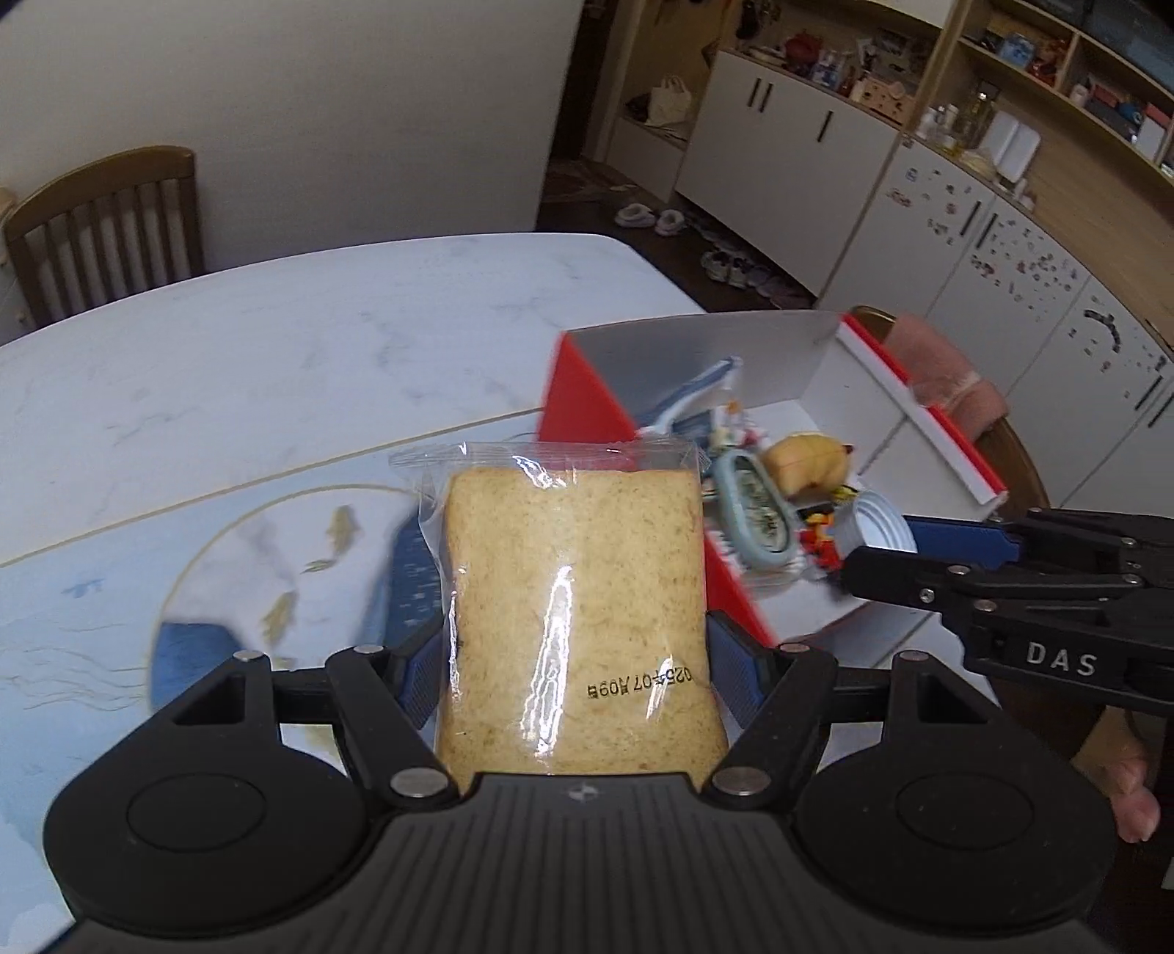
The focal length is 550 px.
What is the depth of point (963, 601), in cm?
12.7
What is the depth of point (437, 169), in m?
1.108
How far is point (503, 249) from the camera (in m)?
0.572
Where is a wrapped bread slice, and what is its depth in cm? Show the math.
Pixel: (579, 624)
Opposite edges: (445, 628), (706, 599)
Apparent size = sqrt((706 - 445)**2 + (628 - 599)**2) = 263 px
Physical size ~ 7.0 cm
Distance from the camera = focal length * physical size / apparent size = 550 * 7.0 / 263 = 14.6 cm
